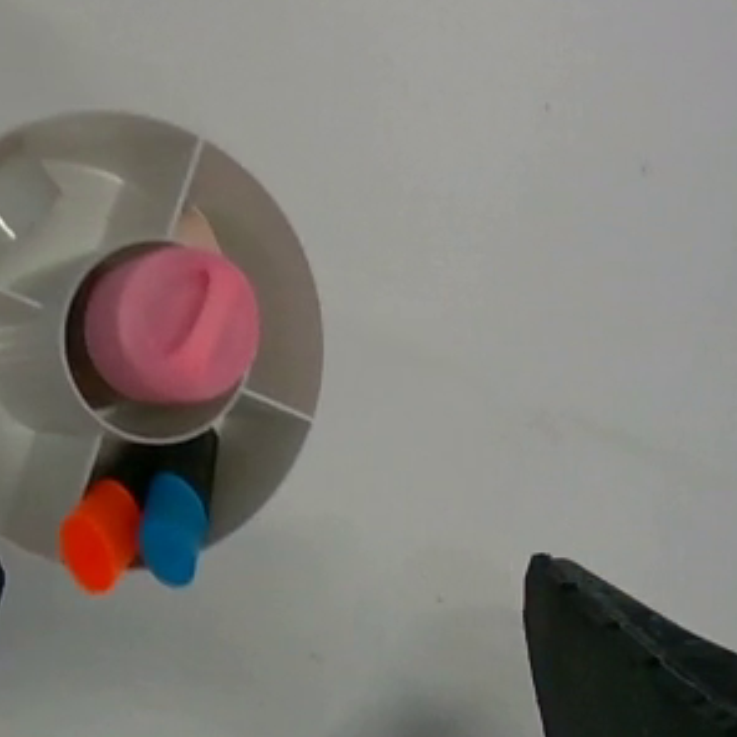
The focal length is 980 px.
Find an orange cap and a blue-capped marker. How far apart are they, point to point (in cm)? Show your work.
Orange cap: at (103, 526), depth ≈ 29.4 cm
Blue-capped marker: at (175, 526), depth ≈ 30.6 cm
Gap in the image plane ≈ 2.0 cm
Depth gap = 30.6 - 29.4 = 1.2 cm
Total distance = √(gap in the image plane² + depth gap²) = √(2.0² + 1.2²) = 2.3 cm
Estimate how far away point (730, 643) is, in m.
0.633
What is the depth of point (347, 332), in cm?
46.9
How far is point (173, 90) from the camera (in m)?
0.416
